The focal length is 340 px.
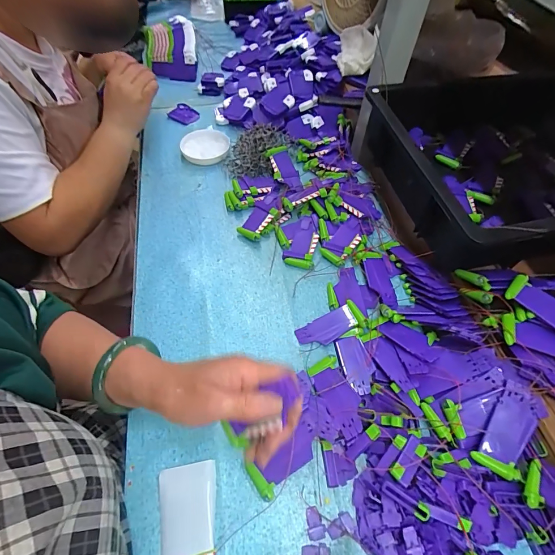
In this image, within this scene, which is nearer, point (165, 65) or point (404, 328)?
point (404, 328)

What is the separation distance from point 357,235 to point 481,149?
27.1cm

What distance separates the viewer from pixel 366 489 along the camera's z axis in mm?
341

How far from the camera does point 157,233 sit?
1.787 ft

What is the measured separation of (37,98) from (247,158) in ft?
1.154

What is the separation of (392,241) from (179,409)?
39.8 centimetres

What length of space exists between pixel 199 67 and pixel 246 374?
2.660ft

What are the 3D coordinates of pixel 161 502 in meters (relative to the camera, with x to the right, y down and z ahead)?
(-0.117, 0.226, 0.338)

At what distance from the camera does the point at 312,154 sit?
2.063ft

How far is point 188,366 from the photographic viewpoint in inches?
11.03

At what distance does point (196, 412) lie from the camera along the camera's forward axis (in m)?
0.265

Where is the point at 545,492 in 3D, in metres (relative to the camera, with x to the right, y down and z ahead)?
(0.246, 0.197, 0.308)

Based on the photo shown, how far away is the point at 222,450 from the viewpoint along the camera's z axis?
0.366 meters

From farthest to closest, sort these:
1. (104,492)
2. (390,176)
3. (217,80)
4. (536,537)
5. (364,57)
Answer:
(217,80), (364,57), (390,176), (536,537), (104,492)

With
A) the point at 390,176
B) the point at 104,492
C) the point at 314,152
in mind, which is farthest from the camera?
the point at 314,152

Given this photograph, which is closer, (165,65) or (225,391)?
(225,391)

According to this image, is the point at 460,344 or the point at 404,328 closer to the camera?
the point at 460,344

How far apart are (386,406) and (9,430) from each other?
338 millimetres

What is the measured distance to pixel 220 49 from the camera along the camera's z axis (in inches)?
35.72

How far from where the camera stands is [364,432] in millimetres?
353

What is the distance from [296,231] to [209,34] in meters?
0.832

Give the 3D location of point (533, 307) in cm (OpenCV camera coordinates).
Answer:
(27.8, 3.2, 36.4)

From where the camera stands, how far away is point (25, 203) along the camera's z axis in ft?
1.659
